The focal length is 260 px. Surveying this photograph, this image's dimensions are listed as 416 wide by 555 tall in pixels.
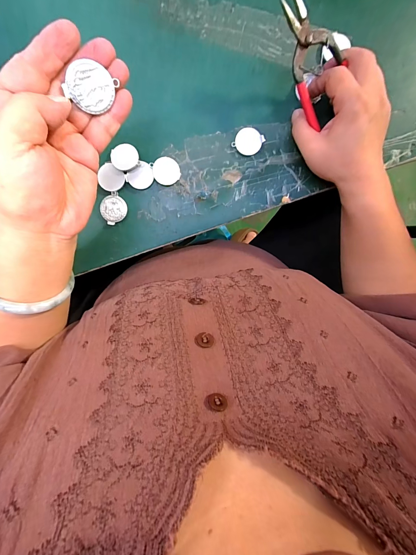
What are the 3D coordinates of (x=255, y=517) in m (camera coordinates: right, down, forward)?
(0.024, 0.121, 0.130)

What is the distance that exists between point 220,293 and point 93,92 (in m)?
0.174

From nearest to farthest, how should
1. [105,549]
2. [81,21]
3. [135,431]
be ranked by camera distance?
[105,549] → [135,431] → [81,21]

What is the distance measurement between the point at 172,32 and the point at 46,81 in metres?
0.183

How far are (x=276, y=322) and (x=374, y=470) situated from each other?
104mm

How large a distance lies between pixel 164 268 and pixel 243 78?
0.758 feet

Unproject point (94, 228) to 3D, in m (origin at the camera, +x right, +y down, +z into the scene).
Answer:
(-0.130, -0.057, 0.296)

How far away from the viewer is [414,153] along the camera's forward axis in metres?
0.300

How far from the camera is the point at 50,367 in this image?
195mm

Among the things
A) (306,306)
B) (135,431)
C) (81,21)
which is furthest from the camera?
(81,21)

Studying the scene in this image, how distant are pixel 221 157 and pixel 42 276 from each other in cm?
21.8

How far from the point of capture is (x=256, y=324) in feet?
0.683

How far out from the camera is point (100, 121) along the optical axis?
18.5 cm

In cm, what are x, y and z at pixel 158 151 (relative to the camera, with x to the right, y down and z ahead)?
(-5.6, -14.0, 28.7)

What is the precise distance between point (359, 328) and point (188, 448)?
0.543 ft

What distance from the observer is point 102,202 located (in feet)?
0.951

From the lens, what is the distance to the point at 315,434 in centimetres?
15.6

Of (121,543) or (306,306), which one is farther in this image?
(306,306)

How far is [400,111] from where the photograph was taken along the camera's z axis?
292 millimetres

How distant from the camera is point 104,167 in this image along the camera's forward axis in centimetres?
28.2

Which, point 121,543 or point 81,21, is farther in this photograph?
point 81,21

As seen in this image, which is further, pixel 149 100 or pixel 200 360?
pixel 149 100

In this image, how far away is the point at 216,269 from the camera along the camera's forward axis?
32.0 cm
